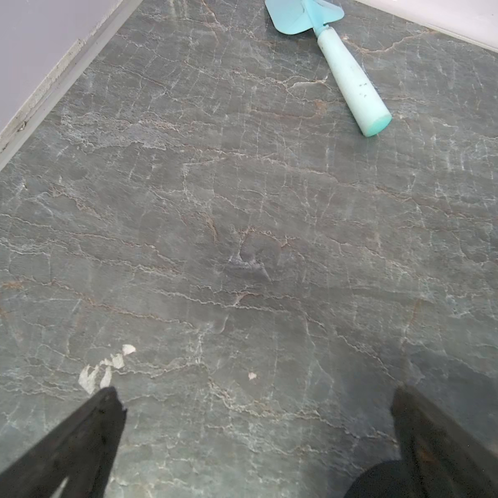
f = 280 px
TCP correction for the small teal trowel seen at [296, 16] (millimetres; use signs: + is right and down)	44, -151
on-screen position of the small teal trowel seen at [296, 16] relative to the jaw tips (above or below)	above
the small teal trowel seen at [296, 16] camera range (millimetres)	272
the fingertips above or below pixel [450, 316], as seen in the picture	below
